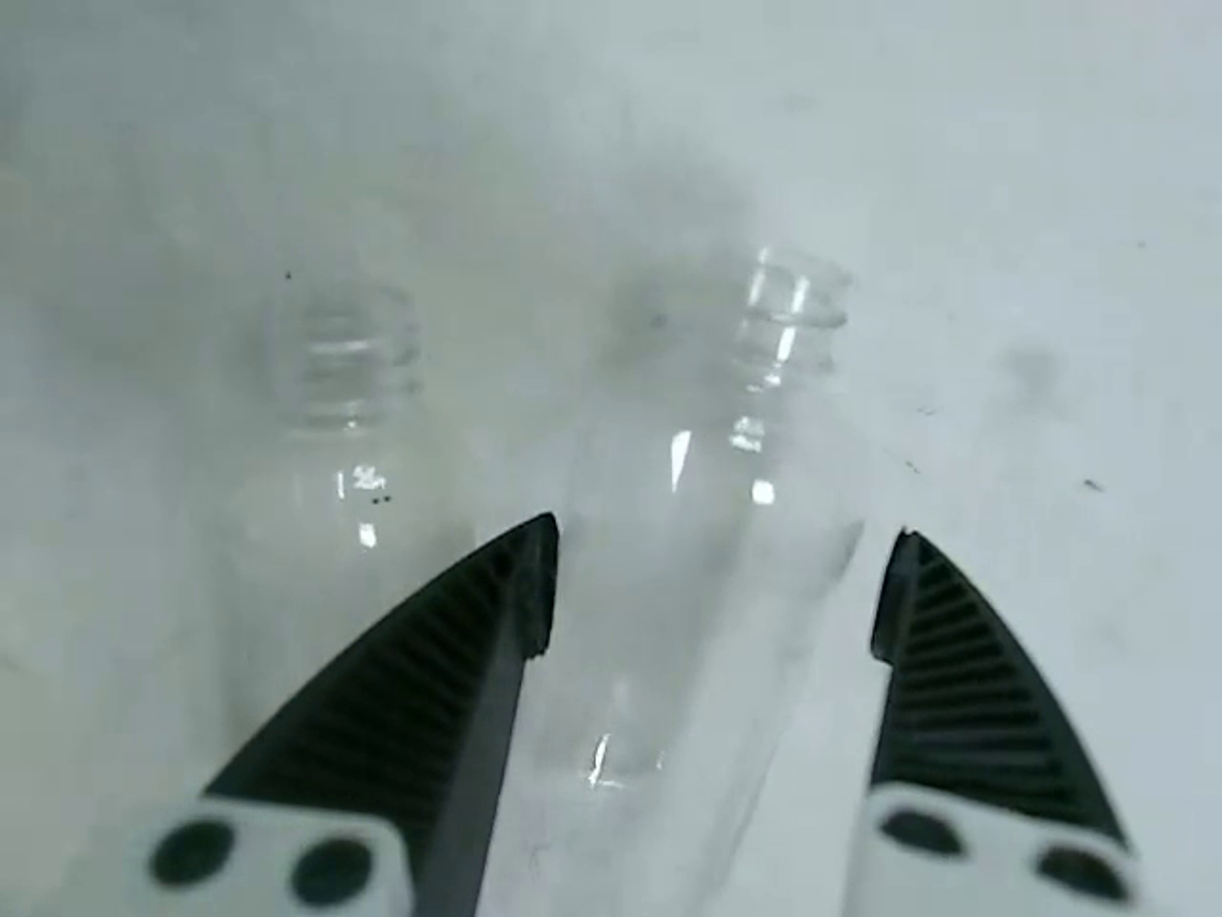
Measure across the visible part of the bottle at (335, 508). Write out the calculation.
Real size ≈ 4.2 cm
Opposite edges: (222, 508), (470, 508)
Apparent size = 470 - 222 = 248 px
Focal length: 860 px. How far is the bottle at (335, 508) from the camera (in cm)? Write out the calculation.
Depth = focal length × real size / apparent size = 860 × 4.2 / 248 = 14.6 cm
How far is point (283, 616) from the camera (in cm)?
15.5
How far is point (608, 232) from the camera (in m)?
0.13
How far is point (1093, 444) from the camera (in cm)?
14.5
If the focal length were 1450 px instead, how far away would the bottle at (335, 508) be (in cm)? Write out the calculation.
Depth = focal length × real size / apparent size = 1450 × 4.2 / 248 = 24.6 cm
